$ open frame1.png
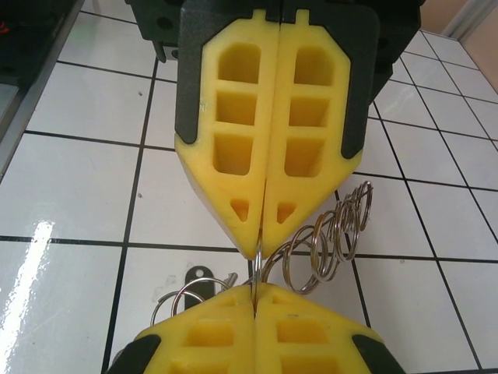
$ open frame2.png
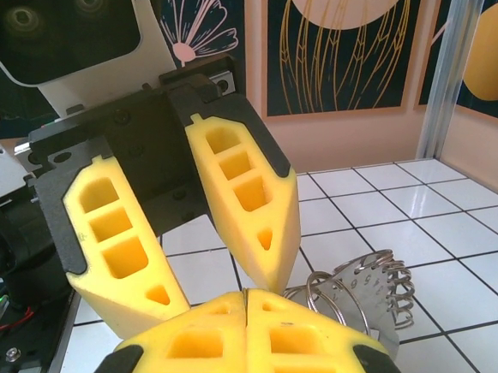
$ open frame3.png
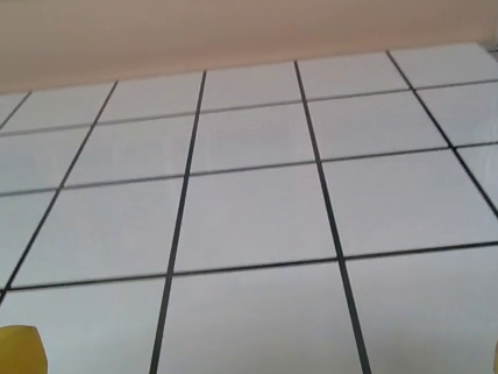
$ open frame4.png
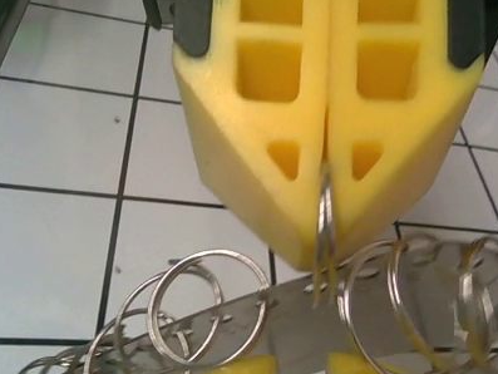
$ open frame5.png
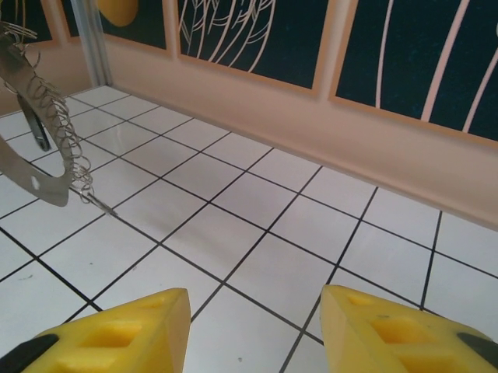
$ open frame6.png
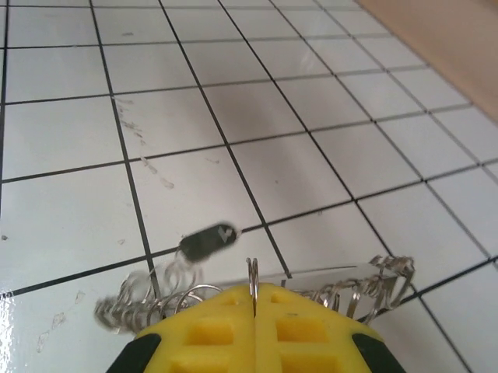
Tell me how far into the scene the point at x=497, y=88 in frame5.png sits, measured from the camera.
Approx. 0.399 m
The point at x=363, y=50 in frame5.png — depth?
Approx. 0.464 m
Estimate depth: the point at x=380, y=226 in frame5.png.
Approx. 0.437 m
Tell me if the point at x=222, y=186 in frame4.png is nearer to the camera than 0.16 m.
Yes
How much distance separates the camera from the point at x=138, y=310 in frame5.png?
Approx. 0.074 m
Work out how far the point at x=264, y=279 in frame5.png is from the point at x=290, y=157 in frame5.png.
Approx. 0.274 m
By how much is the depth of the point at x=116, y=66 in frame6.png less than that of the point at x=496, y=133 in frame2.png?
0.293 m
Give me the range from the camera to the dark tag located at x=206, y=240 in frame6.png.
Approx. 0.252 m
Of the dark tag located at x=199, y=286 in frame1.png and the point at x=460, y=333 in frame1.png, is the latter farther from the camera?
Yes
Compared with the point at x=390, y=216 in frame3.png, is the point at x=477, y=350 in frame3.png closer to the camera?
Yes
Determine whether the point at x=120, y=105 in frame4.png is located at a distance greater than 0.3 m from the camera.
Yes
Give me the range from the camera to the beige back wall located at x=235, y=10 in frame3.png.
Approx. 0.510 m
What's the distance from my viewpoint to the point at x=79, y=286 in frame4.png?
Approx. 0.287 m
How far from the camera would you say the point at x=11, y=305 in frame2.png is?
Approx. 0.386 m
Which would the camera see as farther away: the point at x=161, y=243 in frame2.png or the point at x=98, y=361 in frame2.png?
The point at x=161, y=243 in frame2.png
